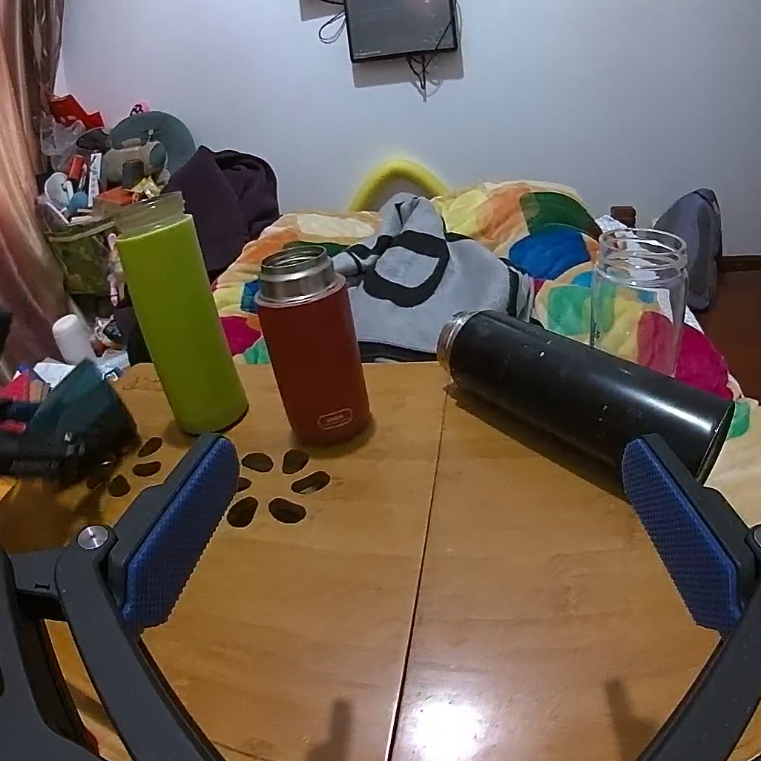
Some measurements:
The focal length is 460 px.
Q: Using the wrist camera's axes, express the position of the red flask @ (302, 302) relative to the green bottle @ (159, 239) as left/right, up/down and forward/back distances. Answer in centimeters.
A: 10.5 to the right; 4.3 down; 0.2 back
Q: Looking at the gripper camera image, is the red flask narrower than 2 cm? Return a boolean.
A: False
